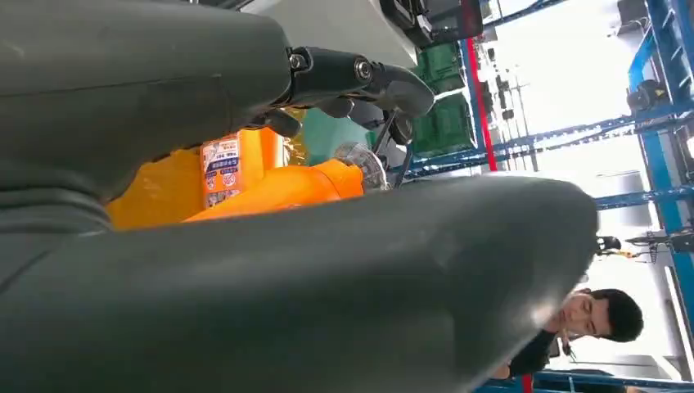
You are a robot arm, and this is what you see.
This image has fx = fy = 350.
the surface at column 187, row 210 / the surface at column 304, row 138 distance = 10.4 inches
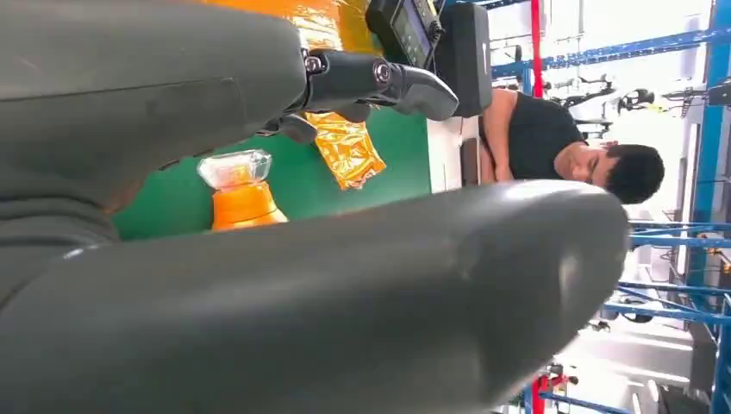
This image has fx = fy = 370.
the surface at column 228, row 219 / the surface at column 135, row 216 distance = 2.5 inches
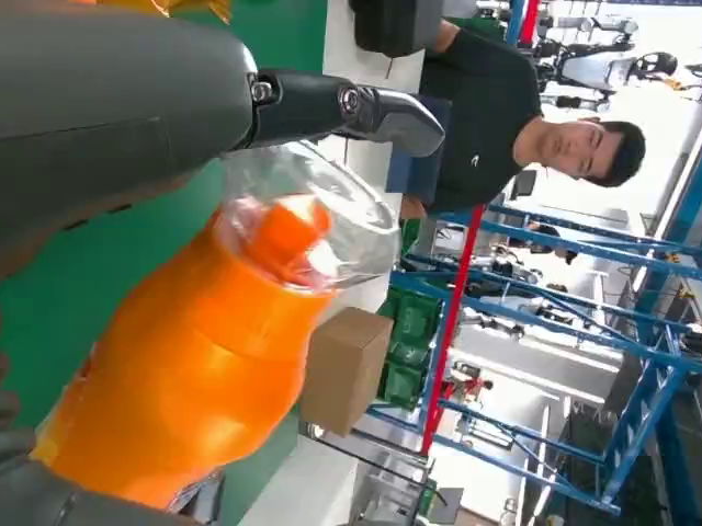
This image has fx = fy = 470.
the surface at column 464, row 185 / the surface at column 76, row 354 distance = 47.9 inches
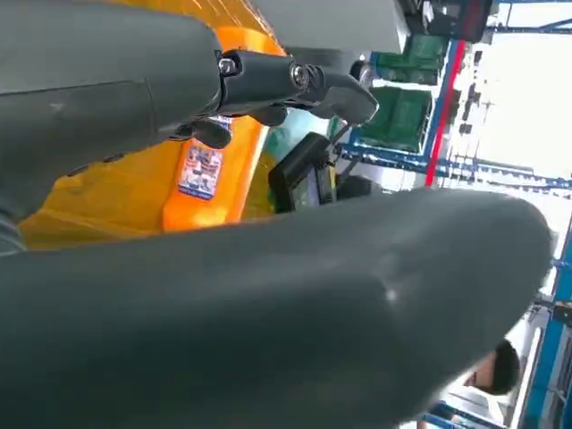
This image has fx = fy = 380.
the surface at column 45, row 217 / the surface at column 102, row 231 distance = 2.3 inches
